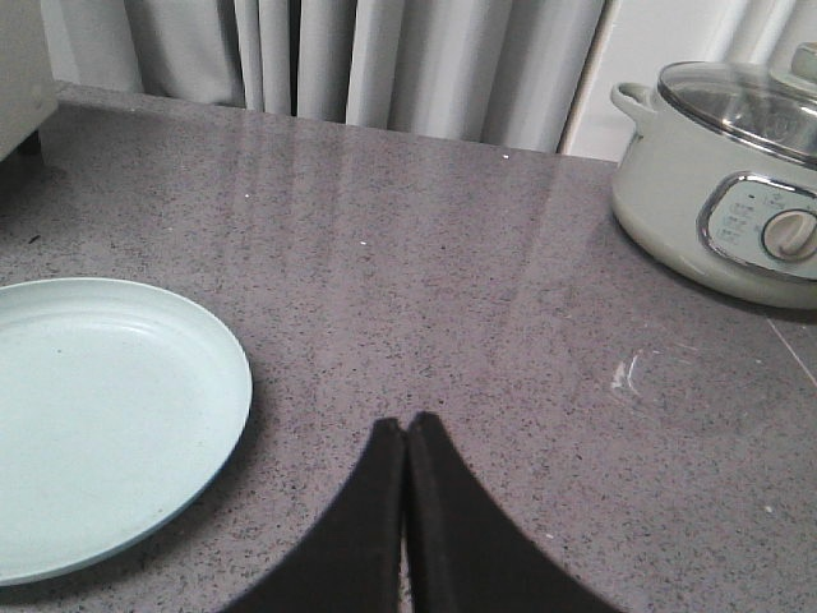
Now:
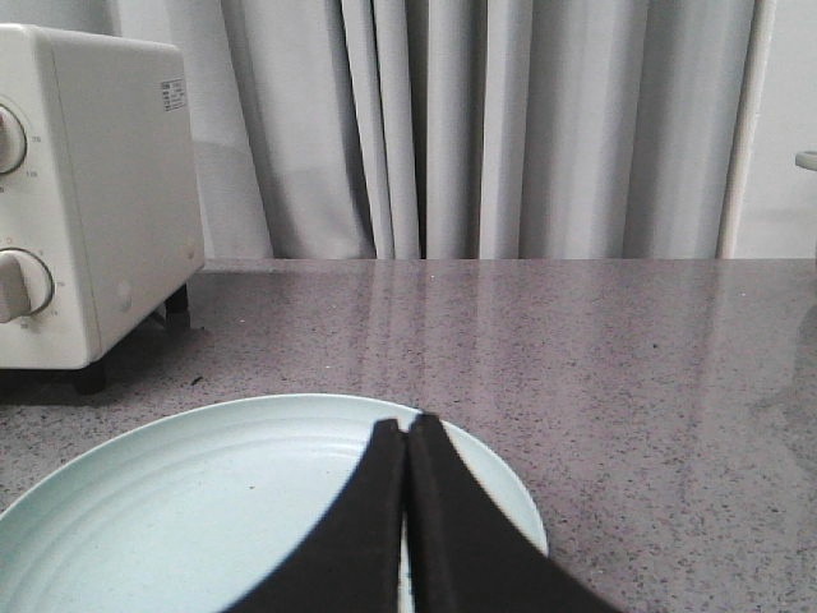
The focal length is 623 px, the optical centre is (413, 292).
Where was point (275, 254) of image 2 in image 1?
[145, 85]
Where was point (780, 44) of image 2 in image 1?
out of view
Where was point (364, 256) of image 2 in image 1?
[234, 101]
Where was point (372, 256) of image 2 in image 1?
[241, 102]
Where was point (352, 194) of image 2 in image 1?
[224, 37]
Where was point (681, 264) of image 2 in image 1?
[521, 155]
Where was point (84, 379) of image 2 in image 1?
out of view
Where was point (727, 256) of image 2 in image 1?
[565, 150]
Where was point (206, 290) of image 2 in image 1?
[63, 129]
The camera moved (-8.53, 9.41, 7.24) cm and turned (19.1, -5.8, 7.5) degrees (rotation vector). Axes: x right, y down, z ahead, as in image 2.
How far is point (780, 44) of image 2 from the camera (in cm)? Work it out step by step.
Match in image 1: out of view, so can't triangulate
Depth ≈ 60.0 cm
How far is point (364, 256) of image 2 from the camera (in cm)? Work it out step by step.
Match in image 1: (234, 101)
Lens distortion: small
Without the rotation = (234, 101) rotated by (-19.1, 5.8, -7.5) degrees = (298, 335)
Parallax in y = 335 - 256 = 79 px
Pixels from centre = 335 - 292 = 43 px
Depth = (focal length · move down - pixels from centre · move ahead) / parallax = (623 · 9.41 - 43 · 7.24) / 79 = (5862.43 - 311.32) / 79 = 5551.11 / 79 = 70.3 cm
